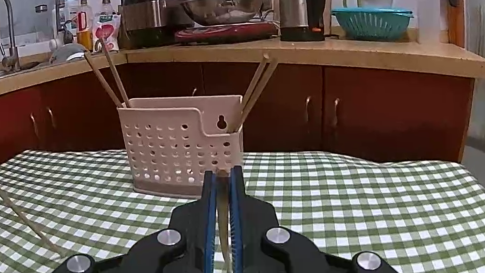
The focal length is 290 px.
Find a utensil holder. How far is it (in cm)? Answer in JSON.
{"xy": [175, 139], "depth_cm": 41.4}
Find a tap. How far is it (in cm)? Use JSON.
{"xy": [11, 63], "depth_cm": 102.1}
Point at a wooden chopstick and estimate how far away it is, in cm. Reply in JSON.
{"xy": [127, 104], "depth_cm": 45.0}
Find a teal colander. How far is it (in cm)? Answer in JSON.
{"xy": [366, 25], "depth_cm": 83.0}
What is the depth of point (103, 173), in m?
0.529
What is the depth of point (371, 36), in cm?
85.0
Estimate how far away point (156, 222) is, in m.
0.381
